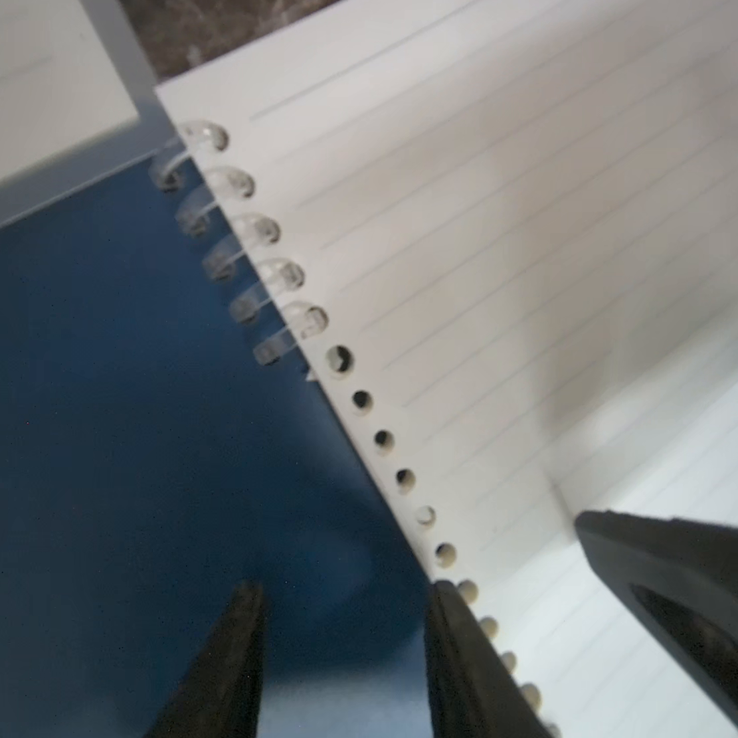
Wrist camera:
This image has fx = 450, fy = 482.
To place a caption next to the torn lined page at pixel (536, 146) inside the gap between the torn lined page and the gripper, should it sit to the right or left of the torn lined page?
A: right B: left
Answer: B
Suppose the image is mirrored so that its top and bottom trade places. Is the torn lined page then on the right or left side?
A: right B: left
Answer: A
